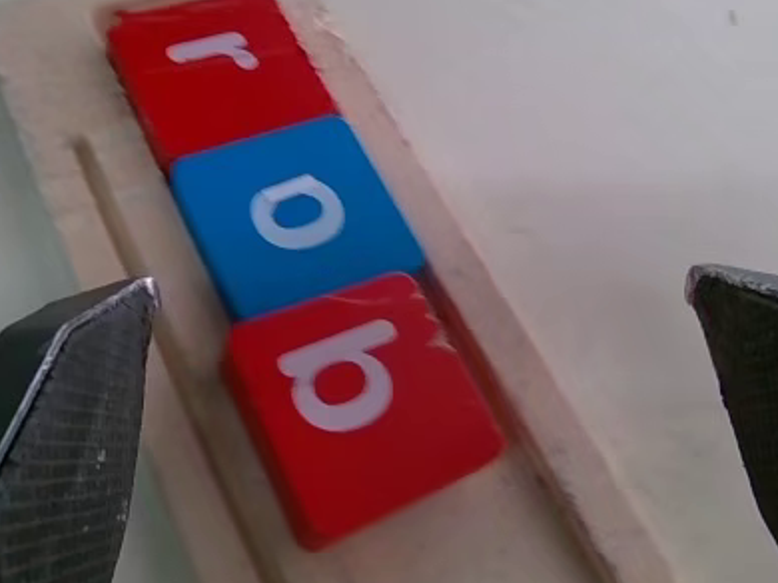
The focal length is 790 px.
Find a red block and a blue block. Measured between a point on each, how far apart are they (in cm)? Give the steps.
Red block: pixel (368, 414), depth ≈ 10.5 cm
Blue block: pixel (292, 216), depth ≈ 12.4 cm
Difference across the image ≈ 3.0 cm
Depth difference = 12.4 - 10.5 = 1.9 cm
Straight-line distance = √(difference across the image² + depth difference²) = √(3.0² + 1.9²) = 3.6 cm
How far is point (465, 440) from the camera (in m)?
0.107
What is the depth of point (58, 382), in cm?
7.2
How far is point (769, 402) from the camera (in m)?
0.084
